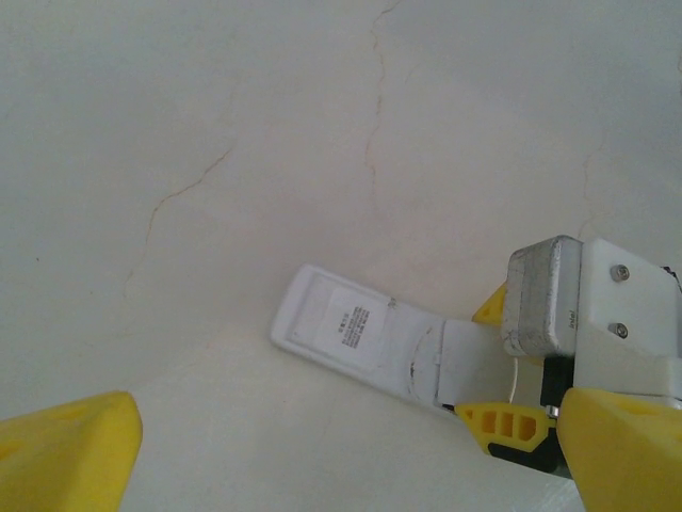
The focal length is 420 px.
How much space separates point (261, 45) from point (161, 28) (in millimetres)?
86

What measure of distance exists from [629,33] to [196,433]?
47.0 cm

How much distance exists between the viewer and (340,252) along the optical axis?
0.288 metres

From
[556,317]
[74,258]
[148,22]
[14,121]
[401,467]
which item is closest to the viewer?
[556,317]

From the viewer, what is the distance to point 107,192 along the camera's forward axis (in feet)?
0.970

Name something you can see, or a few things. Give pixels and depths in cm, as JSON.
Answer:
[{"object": "remote control", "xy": [362, 337], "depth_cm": 25.5}]

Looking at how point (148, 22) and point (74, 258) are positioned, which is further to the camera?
point (148, 22)

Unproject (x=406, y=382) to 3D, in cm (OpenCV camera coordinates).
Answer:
(3.8, 7.5, 24.8)

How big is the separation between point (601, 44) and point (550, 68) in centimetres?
5.9

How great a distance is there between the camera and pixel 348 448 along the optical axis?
0.812 feet

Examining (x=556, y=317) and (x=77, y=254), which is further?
(x=77, y=254)

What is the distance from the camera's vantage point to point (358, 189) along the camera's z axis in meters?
0.304

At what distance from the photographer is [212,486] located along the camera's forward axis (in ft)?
0.781

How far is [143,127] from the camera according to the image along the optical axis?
31.4cm

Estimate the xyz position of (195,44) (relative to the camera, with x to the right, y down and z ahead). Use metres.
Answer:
(-0.120, -0.174, 0.342)

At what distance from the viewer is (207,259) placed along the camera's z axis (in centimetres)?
28.2

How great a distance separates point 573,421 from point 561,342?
0.174 ft

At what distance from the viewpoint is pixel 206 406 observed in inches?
9.92
